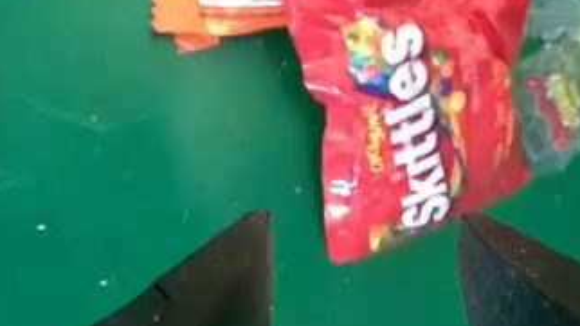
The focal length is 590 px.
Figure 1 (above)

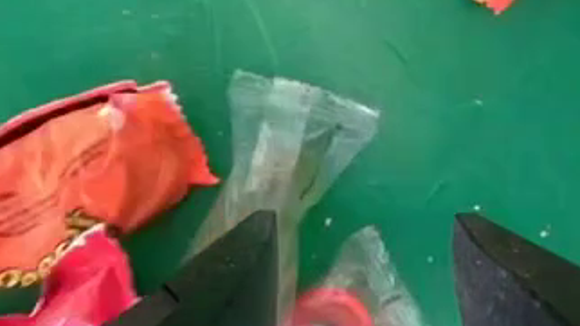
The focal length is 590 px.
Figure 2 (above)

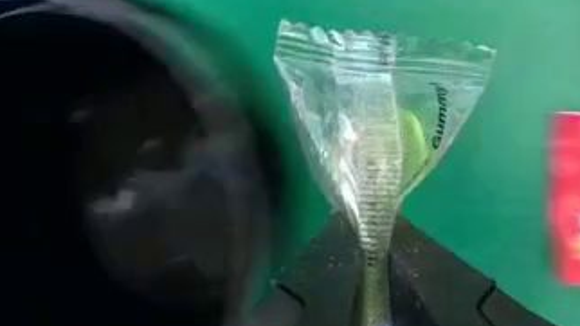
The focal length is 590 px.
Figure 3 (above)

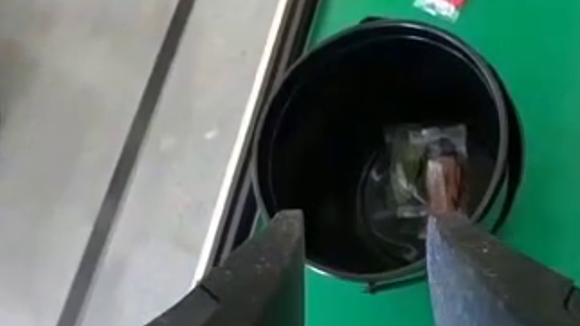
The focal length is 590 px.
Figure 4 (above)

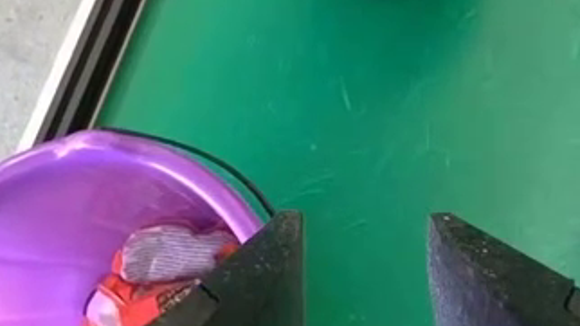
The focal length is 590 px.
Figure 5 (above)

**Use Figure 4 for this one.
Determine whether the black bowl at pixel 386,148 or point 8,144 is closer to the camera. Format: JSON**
{"answer": "black bowl at pixel 386,148"}

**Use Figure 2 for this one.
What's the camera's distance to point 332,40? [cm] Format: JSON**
{"answer_cm": 15.1}

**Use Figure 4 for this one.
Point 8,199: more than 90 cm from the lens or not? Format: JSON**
{"answer": true}

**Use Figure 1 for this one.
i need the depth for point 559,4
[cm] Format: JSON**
{"answer_cm": 16.9}

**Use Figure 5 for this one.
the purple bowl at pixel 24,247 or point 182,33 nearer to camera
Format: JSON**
{"answer": "purple bowl at pixel 24,247"}

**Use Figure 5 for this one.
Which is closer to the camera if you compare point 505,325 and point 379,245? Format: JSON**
{"answer": "point 505,325"}

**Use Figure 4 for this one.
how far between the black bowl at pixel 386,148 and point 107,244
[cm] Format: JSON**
{"answer_cm": 144.9}

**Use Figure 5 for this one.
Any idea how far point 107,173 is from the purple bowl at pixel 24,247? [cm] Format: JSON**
{"answer_cm": 6.6}

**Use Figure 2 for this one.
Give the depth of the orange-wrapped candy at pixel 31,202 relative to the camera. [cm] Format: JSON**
{"answer_cm": 13.6}

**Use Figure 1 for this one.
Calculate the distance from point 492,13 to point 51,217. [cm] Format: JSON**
{"answer_cm": 12.0}

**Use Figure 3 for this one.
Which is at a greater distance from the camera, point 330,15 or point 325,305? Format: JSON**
{"answer": "point 330,15"}

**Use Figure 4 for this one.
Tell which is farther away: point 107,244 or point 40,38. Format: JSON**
{"answer": "point 40,38"}

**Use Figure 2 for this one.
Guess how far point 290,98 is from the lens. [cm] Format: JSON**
{"answer_cm": 15.1}

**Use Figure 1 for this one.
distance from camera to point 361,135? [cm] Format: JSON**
{"answer_cm": 14.2}

